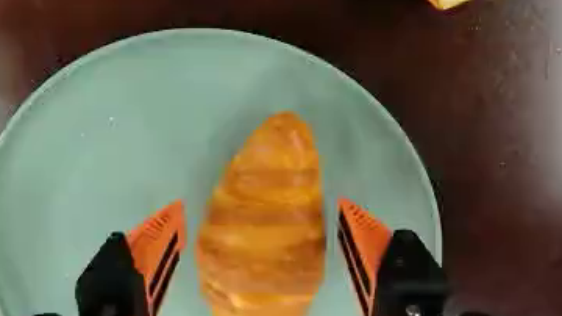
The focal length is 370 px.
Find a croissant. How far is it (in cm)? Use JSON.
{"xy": [259, 254], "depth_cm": 17.4}
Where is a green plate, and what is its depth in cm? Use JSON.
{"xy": [135, 130], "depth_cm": 19.5}
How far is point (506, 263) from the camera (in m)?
0.221
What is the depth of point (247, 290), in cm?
17.6
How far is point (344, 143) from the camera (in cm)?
19.2
